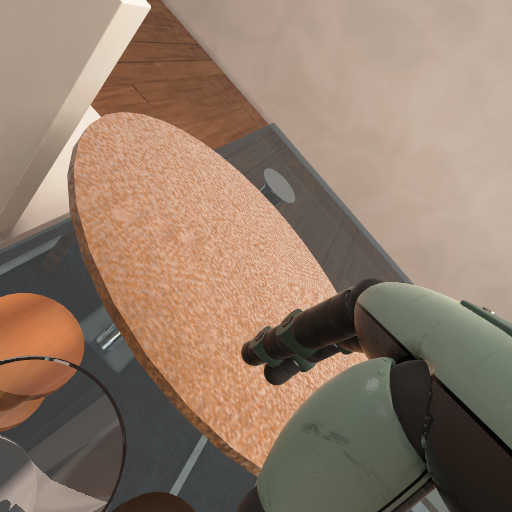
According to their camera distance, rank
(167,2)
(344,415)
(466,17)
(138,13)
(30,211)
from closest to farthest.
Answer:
(344,415), (138,13), (30,211), (466,17), (167,2)

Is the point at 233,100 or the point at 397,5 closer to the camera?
the point at 397,5

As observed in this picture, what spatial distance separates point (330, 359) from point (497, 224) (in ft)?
9.593

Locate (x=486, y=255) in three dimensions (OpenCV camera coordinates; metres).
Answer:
(1.669, -0.004, 2.989)

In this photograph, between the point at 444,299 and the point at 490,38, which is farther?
the point at 490,38

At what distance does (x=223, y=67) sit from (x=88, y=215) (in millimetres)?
3109

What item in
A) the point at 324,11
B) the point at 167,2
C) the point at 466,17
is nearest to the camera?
the point at 466,17

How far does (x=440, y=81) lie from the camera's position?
2639mm

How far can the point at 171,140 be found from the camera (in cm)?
47.6

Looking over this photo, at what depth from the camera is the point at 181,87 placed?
245.5cm

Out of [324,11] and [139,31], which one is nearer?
[139,31]

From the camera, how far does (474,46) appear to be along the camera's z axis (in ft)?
8.218

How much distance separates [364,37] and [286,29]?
0.530 m

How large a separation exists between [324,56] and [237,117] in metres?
0.725

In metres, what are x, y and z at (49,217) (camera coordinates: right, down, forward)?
(-0.356, -0.066, 0.712)

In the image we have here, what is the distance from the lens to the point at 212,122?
2482mm

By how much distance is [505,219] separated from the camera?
2.847 meters

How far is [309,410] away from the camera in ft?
0.259

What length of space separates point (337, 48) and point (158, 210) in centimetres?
282.7

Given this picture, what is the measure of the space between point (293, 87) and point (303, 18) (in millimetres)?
431

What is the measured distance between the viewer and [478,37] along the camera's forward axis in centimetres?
248.0

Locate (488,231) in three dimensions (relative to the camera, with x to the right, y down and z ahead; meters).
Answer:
(1.643, -0.173, 2.916)

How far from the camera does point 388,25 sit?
2609 mm
